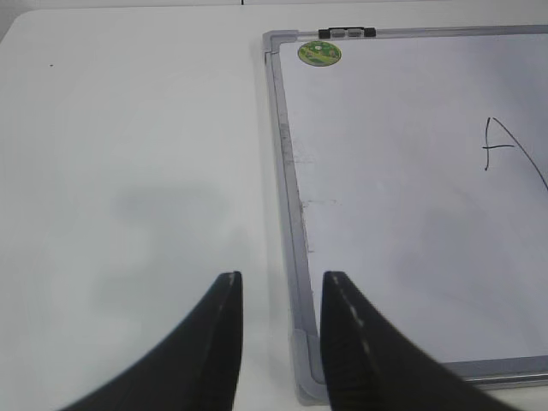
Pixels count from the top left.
(1) Tell me which of the spot at (410, 90) and the spot at (249, 232) is more distant from the lens.
Solution: It's the spot at (410, 90).
(2) Find which of the spot at (156, 341) and the white bench located at (129, 171) lies farther from the camera.
Solution: The white bench located at (129, 171) is deeper.
(3) Say how far the white bench located at (129, 171) is from the spot at (95, 134).
Solution: They're about 0.069 m apart.
